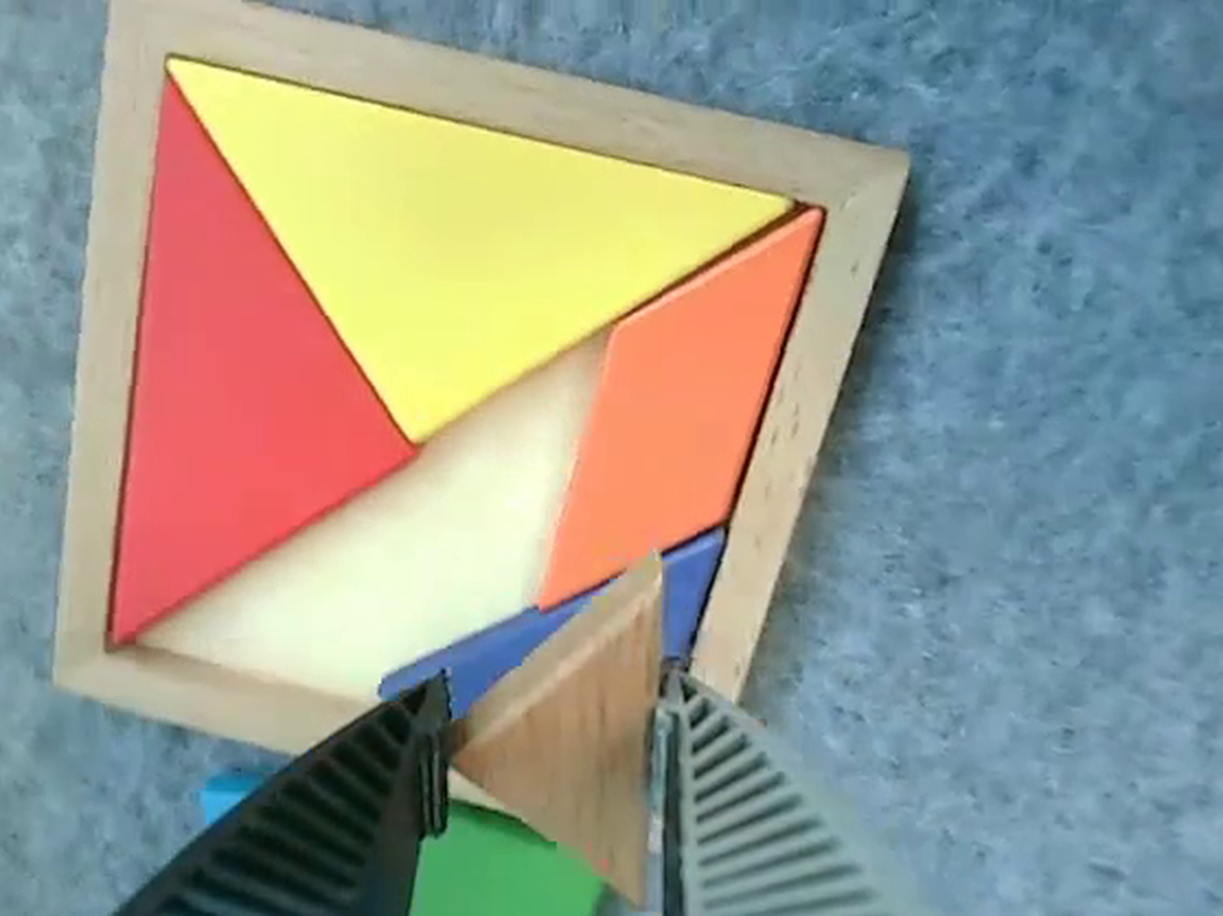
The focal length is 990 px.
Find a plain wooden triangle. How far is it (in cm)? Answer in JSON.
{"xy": [577, 735], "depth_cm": 11.5}
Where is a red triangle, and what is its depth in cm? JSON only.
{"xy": [239, 419], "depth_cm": 16.4}
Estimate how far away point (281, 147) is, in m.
0.15
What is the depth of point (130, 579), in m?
0.18
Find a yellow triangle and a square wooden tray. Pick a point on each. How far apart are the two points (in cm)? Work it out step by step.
Yellow triangle: at (456, 244), depth ≈ 15.1 cm
Square wooden tray: at (522, 108), depth ≈ 14.5 cm
Gap across the image ≈ 2.1 cm
Depth gap = 15.1 - 14.5 = 0.6 cm
Straight-line distance = sqrt(gap across the image^2 + depth gap^2) = sqrt(2.1^2 + 0.6^2) = 2.2 cm
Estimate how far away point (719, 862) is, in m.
0.09
